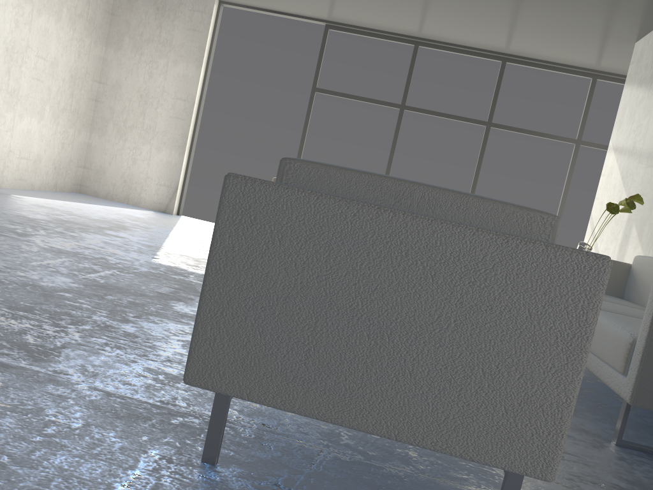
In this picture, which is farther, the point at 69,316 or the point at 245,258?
the point at 69,316

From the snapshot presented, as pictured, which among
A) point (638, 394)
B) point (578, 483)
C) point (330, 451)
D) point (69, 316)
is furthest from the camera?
point (69, 316)

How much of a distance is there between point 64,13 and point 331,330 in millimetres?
5897

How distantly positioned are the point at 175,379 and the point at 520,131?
5.45 metres

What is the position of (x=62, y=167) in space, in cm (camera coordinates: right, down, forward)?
(-293, -86, 628)

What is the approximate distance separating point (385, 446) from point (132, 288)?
1.53m

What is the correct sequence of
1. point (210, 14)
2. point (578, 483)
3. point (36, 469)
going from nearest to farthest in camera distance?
1. point (36, 469)
2. point (578, 483)
3. point (210, 14)

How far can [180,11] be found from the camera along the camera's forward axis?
639cm

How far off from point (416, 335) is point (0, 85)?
210 inches

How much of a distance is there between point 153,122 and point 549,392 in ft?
20.3

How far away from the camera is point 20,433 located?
44.2 inches

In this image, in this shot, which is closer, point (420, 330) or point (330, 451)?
point (420, 330)

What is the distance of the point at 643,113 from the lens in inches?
175

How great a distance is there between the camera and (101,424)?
4.04 ft

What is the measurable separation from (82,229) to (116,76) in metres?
3.25

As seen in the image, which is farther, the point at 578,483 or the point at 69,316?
the point at 69,316

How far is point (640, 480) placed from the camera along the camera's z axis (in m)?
1.60

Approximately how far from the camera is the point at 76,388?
4.53ft

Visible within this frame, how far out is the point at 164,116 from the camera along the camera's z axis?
21.3 ft

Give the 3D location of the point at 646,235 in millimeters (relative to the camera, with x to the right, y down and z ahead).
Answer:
(2199, -68, 3881)

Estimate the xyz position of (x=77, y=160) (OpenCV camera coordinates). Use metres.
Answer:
(-2.87, -0.97, 6.52)

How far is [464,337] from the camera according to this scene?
1063 mm

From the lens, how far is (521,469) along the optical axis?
106cm
